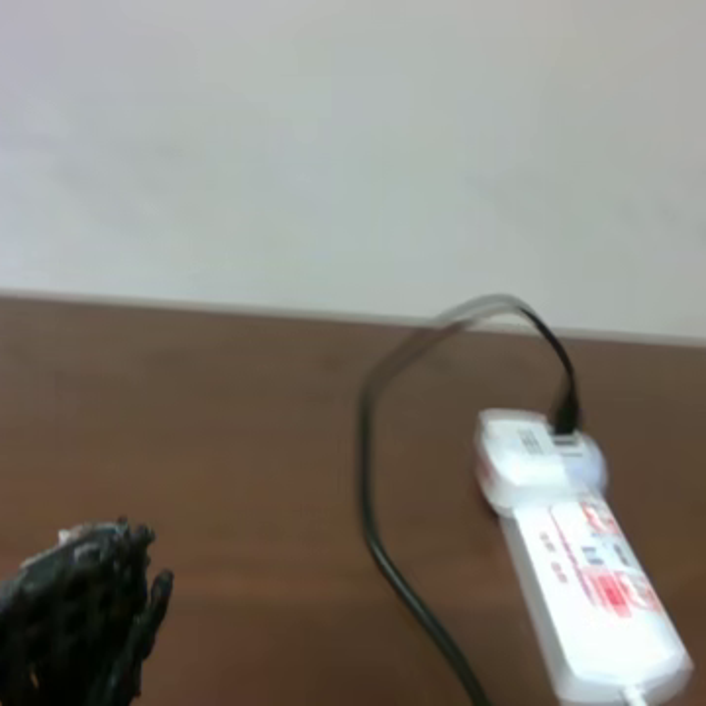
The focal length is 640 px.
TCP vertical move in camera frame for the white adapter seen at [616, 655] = down
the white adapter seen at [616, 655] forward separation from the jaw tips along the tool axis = 0.129 m
